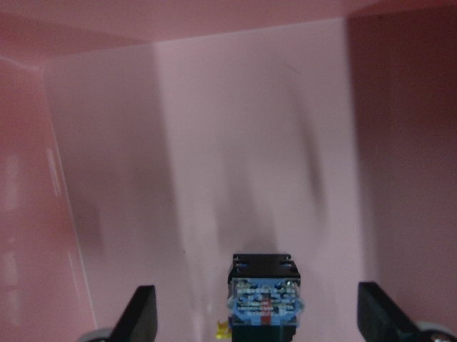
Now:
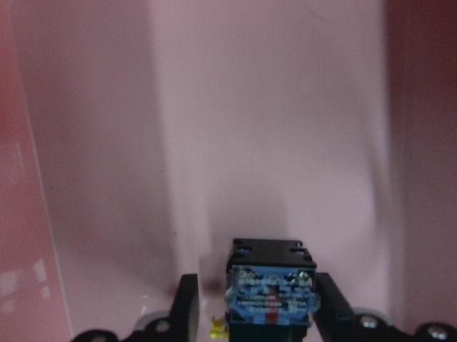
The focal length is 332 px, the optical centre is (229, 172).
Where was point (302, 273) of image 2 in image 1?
[289, 283]
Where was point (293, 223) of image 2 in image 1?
[283, 240]
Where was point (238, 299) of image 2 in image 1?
[238, 305]
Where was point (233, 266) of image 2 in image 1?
[232, 278]
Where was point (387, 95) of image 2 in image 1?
[355, 132]
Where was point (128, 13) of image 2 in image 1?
[140, 74]
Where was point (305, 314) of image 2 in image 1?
[293, 316]
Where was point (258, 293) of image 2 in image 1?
[254, 300]
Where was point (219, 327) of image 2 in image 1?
[224, 329]
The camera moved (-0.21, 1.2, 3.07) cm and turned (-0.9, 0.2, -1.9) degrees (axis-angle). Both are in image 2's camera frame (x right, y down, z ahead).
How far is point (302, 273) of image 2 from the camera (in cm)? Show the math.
Match in image 1: (289, 283)
Lens distortion: small
Without the rotation = (289, 283) rotated by (0.9, -0.2, 1.9) degrees = (284, 279)
Shift in x = 284 - 302 = -18 px
Pixels from centre = 284 - 229 = 55 px
Depth = (focal length * move right - pixels from centre * move ahead) / shift = (332 * (-0.21) - 55 * 3.07) / (-18) = (-69.72 - 168.85) / (-18) = -238.57 / (-18) = 13.3 cm
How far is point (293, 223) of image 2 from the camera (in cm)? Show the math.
Match in image 1: (283, 240)
Lens distortion: small
Without the rotation = (283, 240) rotated by (0.9, -0.2, 1.9) degrees = (279, 236)
Shift in x = 279 - 293 = -14 px
Pixels from centre = 279 - 229 = 50 px
Depth = (focal length * move right - pixels from centre * move ahead) / shift = (332 * (-0.21) - 50 * 3.07) / (-14) = (-69.72 - 153.5) / (-14) = -223.22 / (-14) = 15.9 cm
